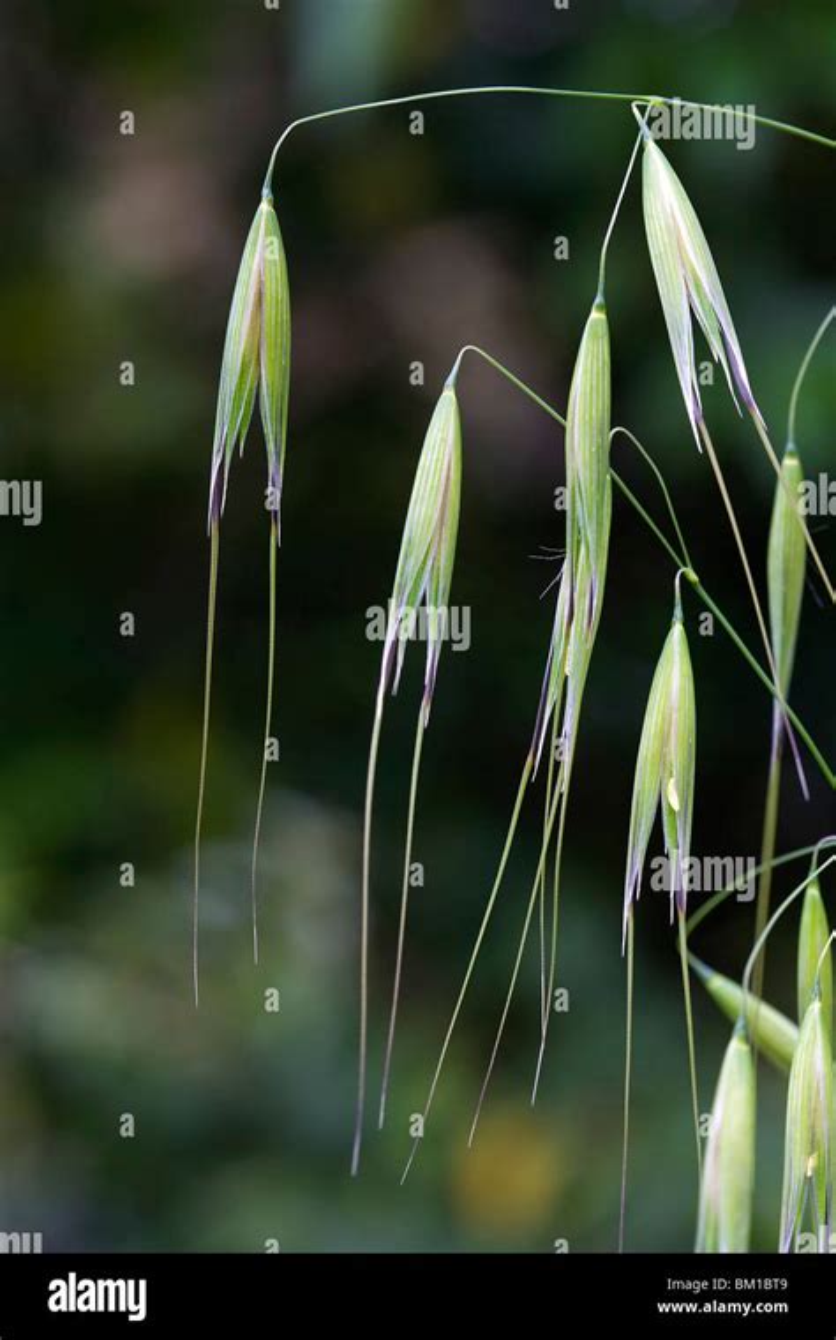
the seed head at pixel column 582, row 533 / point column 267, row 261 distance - 31 mm
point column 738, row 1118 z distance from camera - 162 mm
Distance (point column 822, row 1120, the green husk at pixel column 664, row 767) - 27 mm
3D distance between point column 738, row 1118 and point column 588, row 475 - 46 mm
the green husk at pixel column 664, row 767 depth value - 168 mm
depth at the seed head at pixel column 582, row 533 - 159 mm
